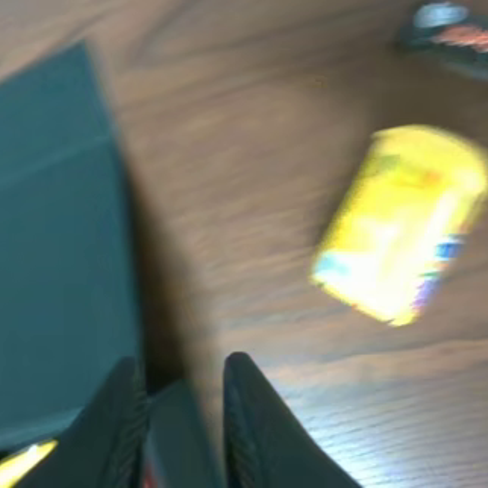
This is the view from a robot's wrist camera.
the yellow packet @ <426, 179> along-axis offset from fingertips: 15cm
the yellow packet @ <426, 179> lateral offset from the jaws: right: 12cm
